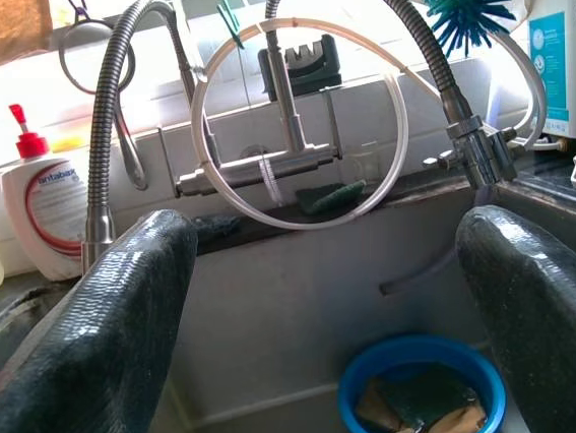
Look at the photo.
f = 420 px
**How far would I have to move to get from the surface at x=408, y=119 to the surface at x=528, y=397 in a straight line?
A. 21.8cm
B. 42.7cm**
B

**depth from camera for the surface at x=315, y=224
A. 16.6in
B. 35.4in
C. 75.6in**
A

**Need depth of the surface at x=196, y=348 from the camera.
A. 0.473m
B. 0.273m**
A

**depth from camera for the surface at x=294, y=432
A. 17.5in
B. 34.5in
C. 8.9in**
A

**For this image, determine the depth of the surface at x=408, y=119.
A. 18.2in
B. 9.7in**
A

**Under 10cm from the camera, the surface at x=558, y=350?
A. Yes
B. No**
A

